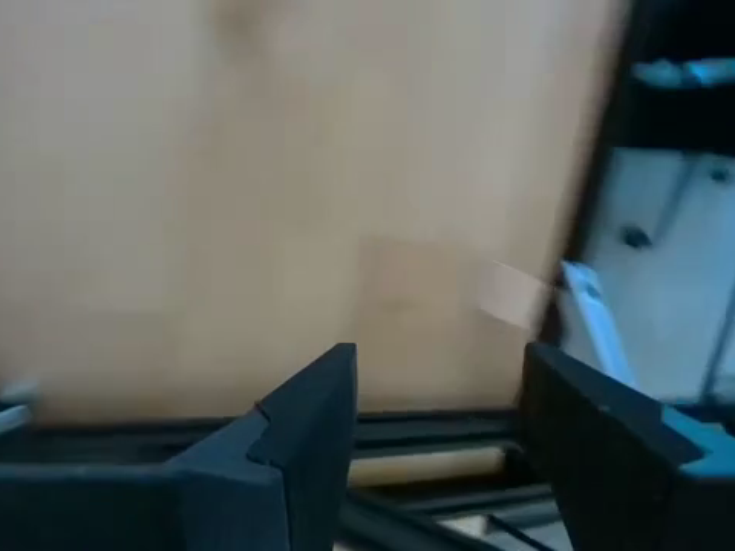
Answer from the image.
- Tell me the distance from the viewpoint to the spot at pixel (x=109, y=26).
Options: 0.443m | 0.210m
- 0.210m
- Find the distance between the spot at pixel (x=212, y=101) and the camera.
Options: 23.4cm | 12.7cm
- 23.4cm
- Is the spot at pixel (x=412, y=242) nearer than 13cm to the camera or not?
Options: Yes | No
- No
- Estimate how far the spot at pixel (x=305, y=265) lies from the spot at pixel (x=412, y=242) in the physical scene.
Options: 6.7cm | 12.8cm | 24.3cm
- 6.7cm
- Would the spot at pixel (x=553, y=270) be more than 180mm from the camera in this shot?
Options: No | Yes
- Yes
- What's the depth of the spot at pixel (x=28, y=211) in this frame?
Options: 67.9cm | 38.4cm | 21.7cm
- 21.7cm
